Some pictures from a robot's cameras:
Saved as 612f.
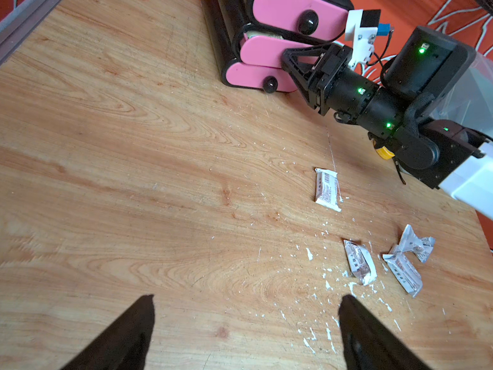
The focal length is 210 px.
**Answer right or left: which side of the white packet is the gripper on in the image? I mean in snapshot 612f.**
left

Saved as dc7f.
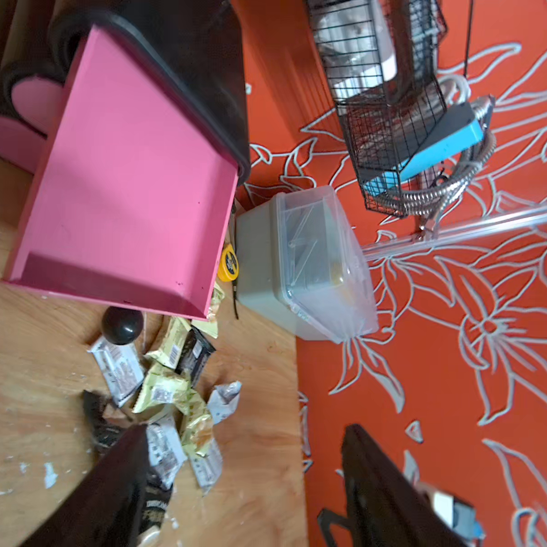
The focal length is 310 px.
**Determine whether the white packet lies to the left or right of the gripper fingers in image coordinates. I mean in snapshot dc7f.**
left

